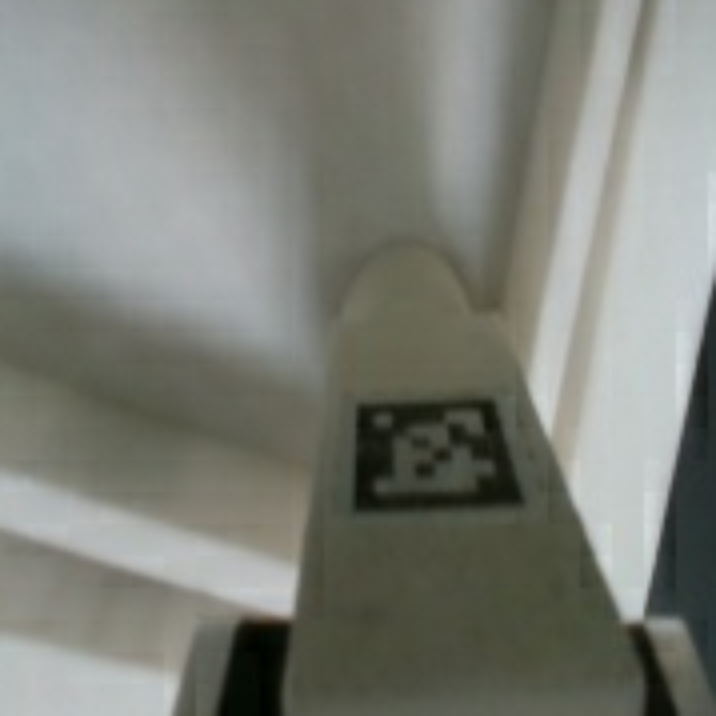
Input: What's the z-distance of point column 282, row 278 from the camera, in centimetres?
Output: Roughly 14.0 centimetres
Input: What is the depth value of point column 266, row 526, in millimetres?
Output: Roughly 139 millimetres
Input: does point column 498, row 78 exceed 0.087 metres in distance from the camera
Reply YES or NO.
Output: YES
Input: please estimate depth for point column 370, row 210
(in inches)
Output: Roughly 5.4 inches
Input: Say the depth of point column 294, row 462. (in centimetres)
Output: Roughly 14.9 centimetres
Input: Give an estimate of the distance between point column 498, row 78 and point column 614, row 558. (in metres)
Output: Roughly 0.062 metres
